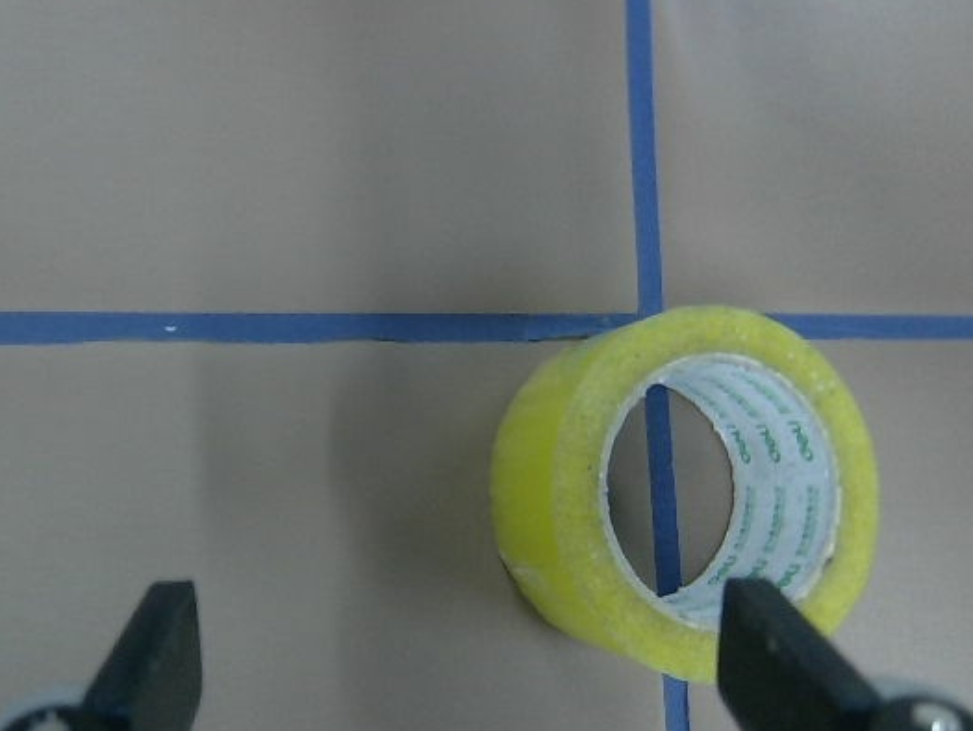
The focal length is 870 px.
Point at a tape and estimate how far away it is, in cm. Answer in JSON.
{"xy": [784, 418], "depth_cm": 27.8}
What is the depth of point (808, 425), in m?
0.27
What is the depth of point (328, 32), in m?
0.29
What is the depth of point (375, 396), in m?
0.28
